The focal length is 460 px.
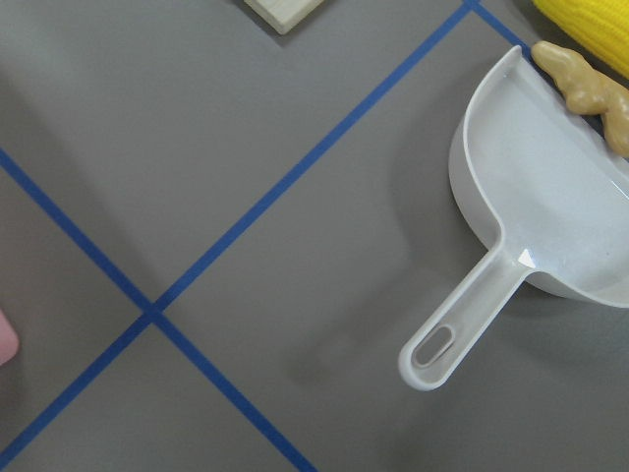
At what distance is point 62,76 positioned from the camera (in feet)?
1.280

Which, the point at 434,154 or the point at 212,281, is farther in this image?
the point at 434,154

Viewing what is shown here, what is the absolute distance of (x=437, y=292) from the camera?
1.251 feet

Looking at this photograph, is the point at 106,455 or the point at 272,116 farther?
the point at 272,116

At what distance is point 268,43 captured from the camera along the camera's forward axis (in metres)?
0.409

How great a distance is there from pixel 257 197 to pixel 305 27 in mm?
164

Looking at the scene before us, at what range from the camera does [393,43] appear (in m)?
0.417

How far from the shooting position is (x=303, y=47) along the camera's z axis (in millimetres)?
410

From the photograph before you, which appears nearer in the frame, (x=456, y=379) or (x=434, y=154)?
(x=456, y=379)

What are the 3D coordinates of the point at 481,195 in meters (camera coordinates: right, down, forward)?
(0.121, -0.032, 0.332)

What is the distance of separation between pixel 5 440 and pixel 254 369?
0.628 feet

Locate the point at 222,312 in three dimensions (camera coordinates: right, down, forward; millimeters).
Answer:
(-74, 59, 367)

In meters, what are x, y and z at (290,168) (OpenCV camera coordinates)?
(-0.021, -0.060, 0.390)

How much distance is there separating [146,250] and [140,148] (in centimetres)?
8.6

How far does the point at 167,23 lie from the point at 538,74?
0.336m

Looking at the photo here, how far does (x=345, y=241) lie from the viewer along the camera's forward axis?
1.257 feet

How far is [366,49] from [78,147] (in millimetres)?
264

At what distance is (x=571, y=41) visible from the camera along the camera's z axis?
42.8 cm

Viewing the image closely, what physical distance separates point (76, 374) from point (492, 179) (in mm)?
376

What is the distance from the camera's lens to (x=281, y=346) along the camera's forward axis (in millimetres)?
366

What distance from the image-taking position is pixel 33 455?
13.38 inches
